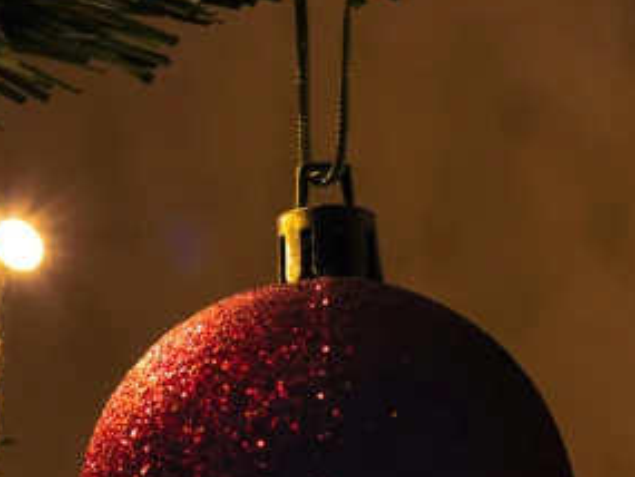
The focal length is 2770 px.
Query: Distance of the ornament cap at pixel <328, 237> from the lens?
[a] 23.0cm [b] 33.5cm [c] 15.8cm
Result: [b] 33.5cm
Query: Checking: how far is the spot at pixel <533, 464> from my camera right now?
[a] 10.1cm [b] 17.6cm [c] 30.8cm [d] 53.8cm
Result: [c] 30.8cm
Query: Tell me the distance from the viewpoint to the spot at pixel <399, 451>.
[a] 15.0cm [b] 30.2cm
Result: [b] 30.2cm
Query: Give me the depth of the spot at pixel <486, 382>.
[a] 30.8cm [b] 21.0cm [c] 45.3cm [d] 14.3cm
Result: [a] 30.8cm
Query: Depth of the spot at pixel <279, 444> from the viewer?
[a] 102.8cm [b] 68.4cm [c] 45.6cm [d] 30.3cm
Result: [d] 30.3cm
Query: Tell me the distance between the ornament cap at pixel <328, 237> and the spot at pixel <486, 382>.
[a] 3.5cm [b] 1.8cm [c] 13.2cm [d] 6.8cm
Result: [a] 3.5cm
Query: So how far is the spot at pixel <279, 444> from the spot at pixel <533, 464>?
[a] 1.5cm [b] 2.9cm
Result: [b] 2.9cm
